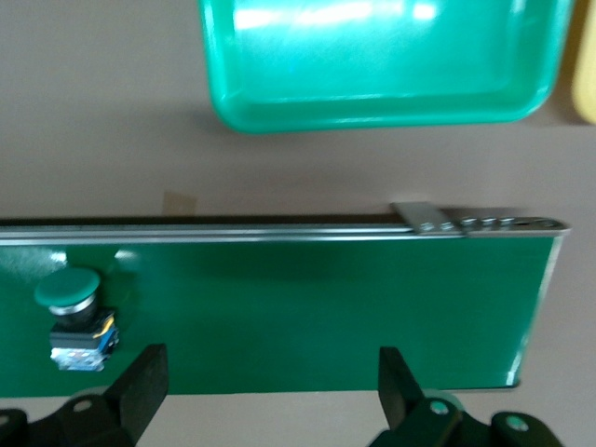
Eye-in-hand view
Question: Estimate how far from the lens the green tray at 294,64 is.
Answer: I'd estimate 277 millimeters.

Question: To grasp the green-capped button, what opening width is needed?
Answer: Somewhere near 43 millimeters.

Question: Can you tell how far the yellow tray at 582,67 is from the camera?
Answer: Roughly 255 millimeters from the viewpoint.

